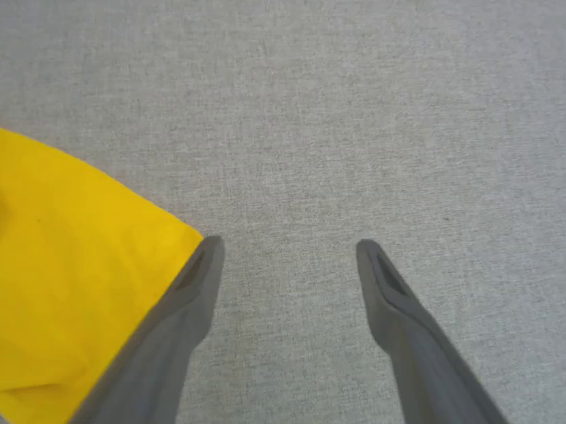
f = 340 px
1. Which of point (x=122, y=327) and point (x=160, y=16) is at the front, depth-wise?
point (x=122, y=327)
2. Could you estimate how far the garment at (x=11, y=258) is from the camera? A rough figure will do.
139 millimeters
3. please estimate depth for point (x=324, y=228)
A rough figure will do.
162 millimeters
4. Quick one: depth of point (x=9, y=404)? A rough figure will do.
127 millimeters
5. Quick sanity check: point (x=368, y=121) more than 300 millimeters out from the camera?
no
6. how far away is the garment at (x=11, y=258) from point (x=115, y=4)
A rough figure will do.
137 millimeters
